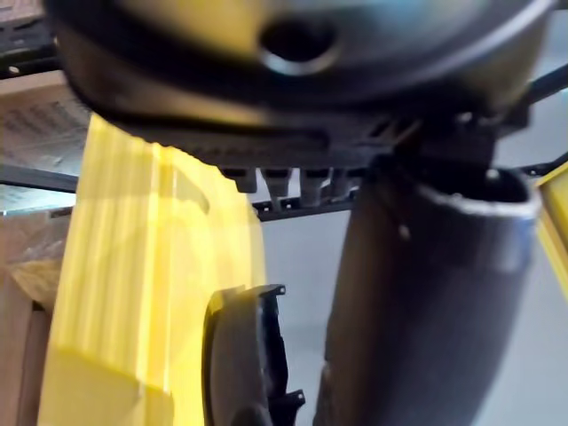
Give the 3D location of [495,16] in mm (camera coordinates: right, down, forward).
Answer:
(31, -33, 41)

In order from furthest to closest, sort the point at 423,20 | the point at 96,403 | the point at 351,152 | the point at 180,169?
the point at 180,169
the point at 96,403
the point at 351,152
the point at 423,20

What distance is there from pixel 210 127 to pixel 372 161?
37 millimetres

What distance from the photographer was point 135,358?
0.117 m

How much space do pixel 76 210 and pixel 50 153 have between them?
1.855 feet

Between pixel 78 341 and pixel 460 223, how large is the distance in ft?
0.510

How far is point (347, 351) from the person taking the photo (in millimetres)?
63

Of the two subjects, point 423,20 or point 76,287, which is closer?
point 423,20

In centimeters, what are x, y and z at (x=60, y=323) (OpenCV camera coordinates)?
(-10.9, 4.5, 12.3)

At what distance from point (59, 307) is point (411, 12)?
0.171 metres

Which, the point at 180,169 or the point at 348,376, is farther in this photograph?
the point at 180,169

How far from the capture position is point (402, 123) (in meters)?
0.053

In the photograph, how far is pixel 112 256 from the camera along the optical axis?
5.31 inches

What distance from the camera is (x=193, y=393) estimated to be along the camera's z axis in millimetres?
149

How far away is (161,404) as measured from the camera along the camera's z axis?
12.0 centimetres

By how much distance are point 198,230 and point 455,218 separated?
0.180m

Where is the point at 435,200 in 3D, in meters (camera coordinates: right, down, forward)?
(0.024, -0.005, 0.047)

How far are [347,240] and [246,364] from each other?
0.464 ft

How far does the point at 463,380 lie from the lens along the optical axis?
54mm

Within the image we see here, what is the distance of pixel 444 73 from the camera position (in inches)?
1.83

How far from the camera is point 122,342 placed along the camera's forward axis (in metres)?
0.120

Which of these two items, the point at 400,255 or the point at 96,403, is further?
the point at 96,403

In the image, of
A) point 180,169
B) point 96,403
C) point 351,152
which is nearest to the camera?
point 351,152
